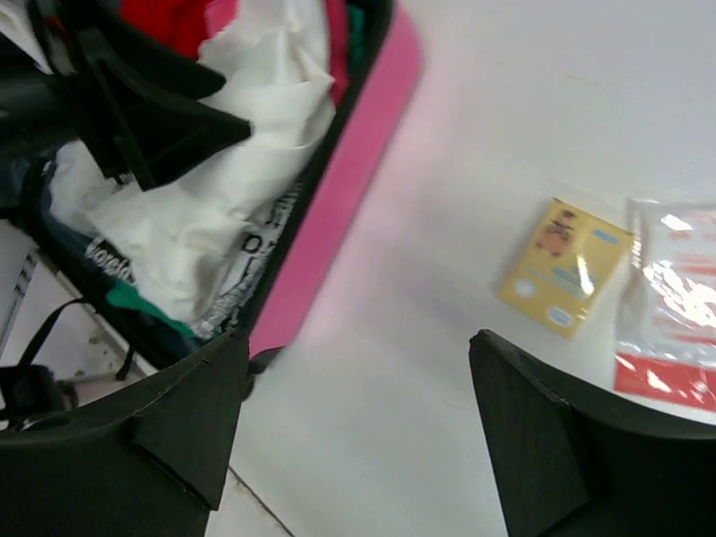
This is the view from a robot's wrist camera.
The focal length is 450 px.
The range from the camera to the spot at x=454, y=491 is 396 mm.
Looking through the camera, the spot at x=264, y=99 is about 335 mm away.
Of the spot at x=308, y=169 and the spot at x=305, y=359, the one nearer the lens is the spot at x=308, y=169.
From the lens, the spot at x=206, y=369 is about 109 mm away.
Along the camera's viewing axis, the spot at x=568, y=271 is 331 mm out.
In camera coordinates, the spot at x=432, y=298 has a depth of 418 mm.
